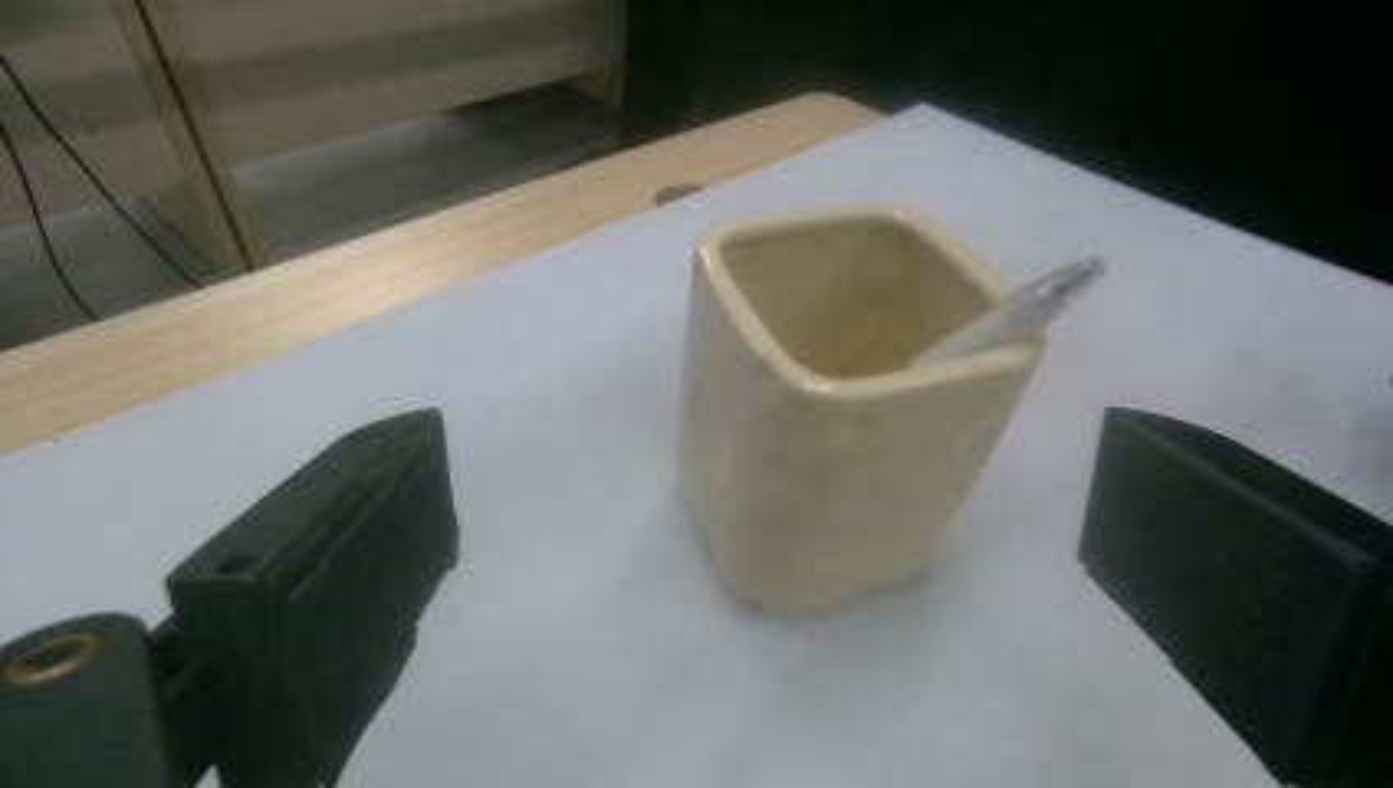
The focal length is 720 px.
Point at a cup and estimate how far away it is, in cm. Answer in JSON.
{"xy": [845, 408], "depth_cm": 16.6}
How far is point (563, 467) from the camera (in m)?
0.280
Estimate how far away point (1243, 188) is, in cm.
63.9
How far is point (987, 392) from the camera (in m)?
0.180
